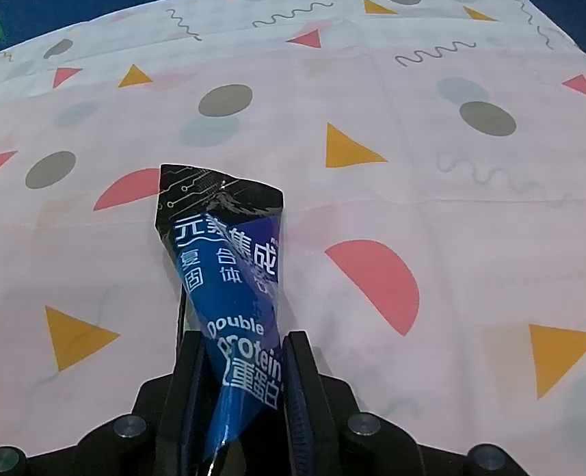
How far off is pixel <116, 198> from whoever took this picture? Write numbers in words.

Eighteen centimetres.

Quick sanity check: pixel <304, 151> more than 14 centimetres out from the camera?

Yes.

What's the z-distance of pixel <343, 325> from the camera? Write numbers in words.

Thirteen centimetres.

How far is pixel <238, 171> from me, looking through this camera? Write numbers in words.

Eighteen centimetres.

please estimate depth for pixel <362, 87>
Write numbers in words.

Twenty-two centimetres.

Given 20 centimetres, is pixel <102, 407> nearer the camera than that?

Yes.

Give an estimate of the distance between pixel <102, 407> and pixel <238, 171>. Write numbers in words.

Eleven centimetres.

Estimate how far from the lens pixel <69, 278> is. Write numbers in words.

Fifteen centimetres.

